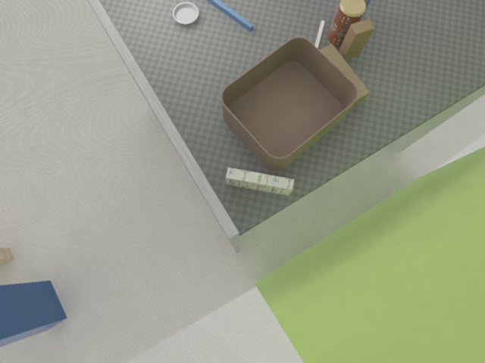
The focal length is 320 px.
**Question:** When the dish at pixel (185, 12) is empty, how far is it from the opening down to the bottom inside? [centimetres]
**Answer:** 1.2

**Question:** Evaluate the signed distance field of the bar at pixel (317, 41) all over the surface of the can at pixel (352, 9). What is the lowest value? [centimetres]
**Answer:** 1.8

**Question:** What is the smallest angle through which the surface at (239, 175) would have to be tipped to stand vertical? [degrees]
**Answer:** 90

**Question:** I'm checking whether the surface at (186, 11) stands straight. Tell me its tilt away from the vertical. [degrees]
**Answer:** 88

